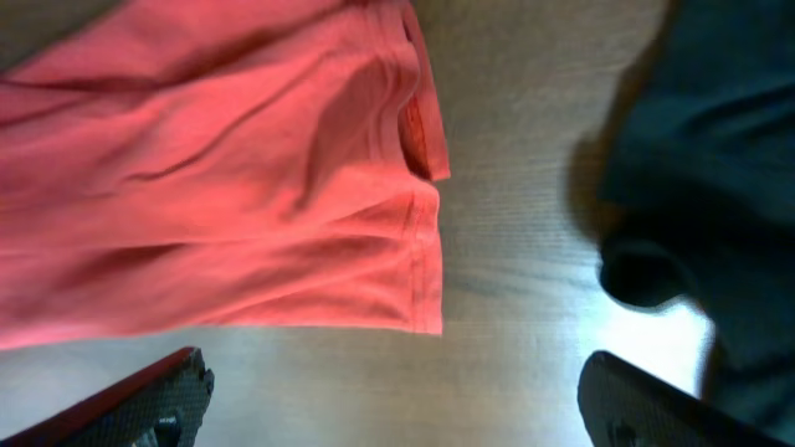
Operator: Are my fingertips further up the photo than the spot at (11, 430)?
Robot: Yep.
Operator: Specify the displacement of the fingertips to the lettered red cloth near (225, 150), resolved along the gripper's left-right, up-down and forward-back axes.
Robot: To touch the lettered red cloth, the robot must shift its gripper 76 mm left, 26 mm up and 104 mm forward.
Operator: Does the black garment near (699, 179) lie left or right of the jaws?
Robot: The black garment near (699, 179) is positioned to the gripper's right.
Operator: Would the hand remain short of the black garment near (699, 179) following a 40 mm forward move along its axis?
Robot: yep
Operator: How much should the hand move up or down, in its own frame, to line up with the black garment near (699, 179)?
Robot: The gripper's vertical error to the black garment near (699, 179), expressed in its own frame, is 23 mm up.
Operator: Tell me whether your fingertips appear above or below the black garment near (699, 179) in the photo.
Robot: The fingertips appear below the black garment near (699, 179) in the photo.
